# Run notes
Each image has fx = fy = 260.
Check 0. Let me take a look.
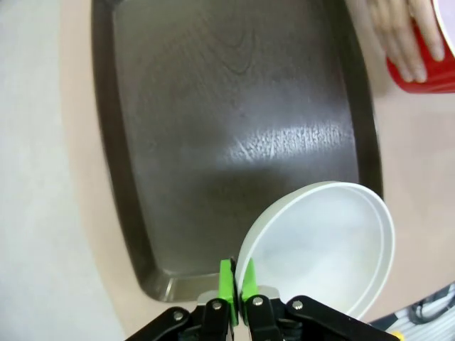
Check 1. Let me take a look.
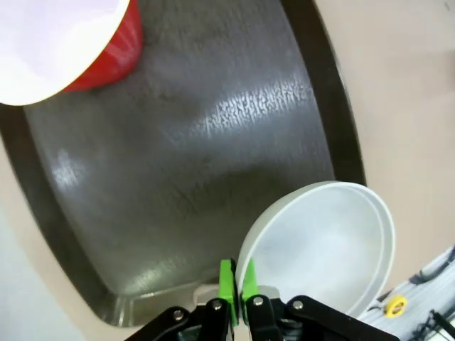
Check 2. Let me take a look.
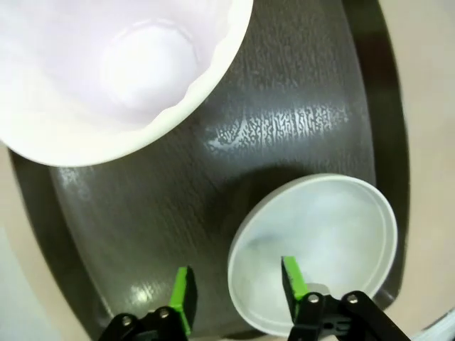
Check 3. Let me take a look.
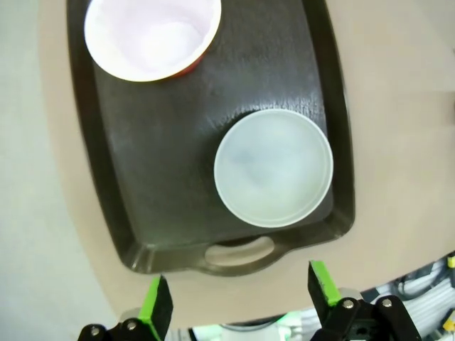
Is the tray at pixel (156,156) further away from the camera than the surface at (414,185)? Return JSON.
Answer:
{"answer": false}
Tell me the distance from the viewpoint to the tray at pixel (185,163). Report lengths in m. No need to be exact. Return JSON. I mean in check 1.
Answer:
{"answer_m": 0.21}
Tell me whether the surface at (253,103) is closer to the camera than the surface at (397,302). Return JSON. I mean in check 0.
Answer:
{"answer": true}
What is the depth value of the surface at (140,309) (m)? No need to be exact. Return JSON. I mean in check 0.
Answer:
{"answer_m": 0.29}
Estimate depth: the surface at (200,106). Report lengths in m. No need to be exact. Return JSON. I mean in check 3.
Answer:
{"answer_m": 0.26}
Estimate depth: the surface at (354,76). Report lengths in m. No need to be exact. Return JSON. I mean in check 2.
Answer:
{"answer_m": 0.18}
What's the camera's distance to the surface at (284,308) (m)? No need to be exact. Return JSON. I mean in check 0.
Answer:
{"answer_m": 0.09}
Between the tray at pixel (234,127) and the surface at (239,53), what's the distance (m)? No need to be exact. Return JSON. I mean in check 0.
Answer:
{"answer_m": 0.08}
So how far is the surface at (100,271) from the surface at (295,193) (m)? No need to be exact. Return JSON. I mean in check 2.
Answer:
{"answer_m": 0.15}
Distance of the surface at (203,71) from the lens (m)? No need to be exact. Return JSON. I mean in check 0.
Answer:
{"answer_m": 0.25}
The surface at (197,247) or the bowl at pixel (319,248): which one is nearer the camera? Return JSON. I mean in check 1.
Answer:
{"answer": "bowl at pixel (319,248)"}
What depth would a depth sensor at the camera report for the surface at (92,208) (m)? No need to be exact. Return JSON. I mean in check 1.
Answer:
{"answer_m": 0.20}
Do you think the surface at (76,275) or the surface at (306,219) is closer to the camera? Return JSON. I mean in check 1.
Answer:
{"answer": "surface at (306,219)"}
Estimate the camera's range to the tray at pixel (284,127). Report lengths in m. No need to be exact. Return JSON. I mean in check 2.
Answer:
{"answer_m": 0.17}
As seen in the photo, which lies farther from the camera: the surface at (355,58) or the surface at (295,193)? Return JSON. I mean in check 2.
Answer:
{"answer": "surface at (355,58)"}
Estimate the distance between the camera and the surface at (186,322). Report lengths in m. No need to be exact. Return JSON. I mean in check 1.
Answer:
{"answer_m": 0.09}
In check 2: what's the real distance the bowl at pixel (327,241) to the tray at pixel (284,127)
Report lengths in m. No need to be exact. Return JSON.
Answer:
{"answer_m": 0.08}
